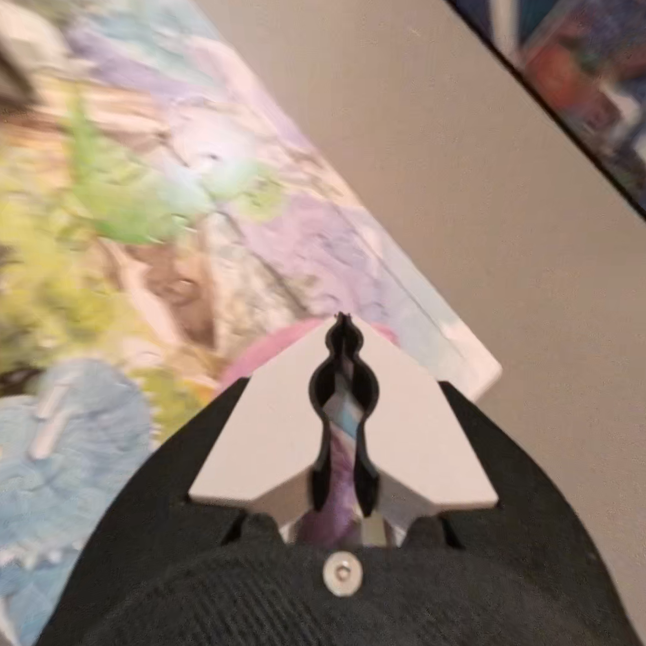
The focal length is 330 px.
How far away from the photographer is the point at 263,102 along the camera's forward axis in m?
0.18

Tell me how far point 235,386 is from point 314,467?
36 millimetres

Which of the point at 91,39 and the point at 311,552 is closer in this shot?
the point at 311,552

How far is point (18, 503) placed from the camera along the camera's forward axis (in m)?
0.12

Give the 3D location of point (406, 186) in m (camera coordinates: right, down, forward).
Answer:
(0.047, -0.074, 0.182)

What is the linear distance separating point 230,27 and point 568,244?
222 millimetres

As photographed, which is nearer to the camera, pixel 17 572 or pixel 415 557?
pixel 415 557

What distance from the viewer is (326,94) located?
190mm

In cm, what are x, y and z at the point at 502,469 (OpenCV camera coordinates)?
(3.8, 3.1, 6.5)

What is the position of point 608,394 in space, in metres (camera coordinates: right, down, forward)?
(0.156, 0.039, 0.166)

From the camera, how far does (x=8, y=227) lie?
15.0cm

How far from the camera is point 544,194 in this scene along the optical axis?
194mm

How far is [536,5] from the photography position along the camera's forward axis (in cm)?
19.3

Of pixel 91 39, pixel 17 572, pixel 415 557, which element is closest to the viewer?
pixel 415 557

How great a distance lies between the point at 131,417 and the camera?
0.14 m

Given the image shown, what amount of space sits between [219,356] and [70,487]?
0.07 meters

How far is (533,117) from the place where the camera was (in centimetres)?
20.7

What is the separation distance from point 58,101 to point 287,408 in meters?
0.19

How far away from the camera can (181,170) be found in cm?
16.7

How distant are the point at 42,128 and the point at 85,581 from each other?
19.0 cm

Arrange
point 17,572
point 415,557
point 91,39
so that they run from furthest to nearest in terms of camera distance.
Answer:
point 91,39
point 17,572
point 415,557

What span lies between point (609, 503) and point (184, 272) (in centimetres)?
23.7
